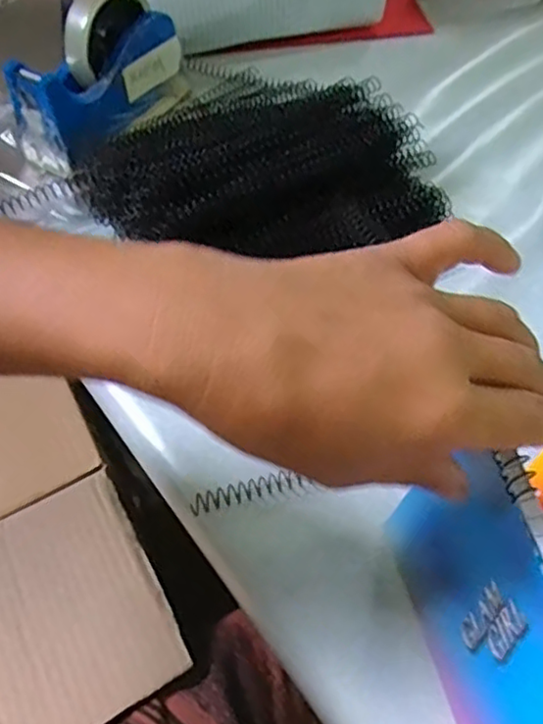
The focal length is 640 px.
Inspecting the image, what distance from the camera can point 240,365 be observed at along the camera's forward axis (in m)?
0.176

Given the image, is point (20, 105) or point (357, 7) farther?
point (357, 7)

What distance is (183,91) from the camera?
59.0 centimetres

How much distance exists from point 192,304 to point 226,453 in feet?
0.707

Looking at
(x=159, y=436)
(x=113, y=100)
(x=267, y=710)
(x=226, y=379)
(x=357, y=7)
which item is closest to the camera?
(x=226, y=379)

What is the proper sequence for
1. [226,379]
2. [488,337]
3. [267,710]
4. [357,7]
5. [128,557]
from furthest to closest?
1. [357,7]
2. [128,557]
3. [267,710]
4. [488,337]
5. [226,379]

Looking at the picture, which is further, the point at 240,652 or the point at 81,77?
the point at 81,77

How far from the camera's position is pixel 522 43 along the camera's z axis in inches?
25.38

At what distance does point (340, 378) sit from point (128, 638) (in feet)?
1.139

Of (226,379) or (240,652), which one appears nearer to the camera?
(226,379)

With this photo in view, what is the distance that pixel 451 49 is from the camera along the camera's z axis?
659mm

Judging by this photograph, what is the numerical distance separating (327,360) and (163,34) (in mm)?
481

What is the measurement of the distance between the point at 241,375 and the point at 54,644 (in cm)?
36.7

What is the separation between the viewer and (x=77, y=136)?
1.717 ft

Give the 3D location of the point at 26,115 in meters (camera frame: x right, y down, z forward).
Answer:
(-0.196, -0.197, 0.509)

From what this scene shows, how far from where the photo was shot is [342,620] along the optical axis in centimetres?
33.3

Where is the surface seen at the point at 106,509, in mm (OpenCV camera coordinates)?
(-128, 114, 507)

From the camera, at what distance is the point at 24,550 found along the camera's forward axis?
492mm

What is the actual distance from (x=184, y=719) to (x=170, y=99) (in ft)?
1.629

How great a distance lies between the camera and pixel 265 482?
1.236 ft

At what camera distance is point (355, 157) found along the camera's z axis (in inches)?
18.22

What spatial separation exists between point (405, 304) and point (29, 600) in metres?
0.399

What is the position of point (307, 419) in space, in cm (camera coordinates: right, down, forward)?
(1.0, 1.6, 17.9)
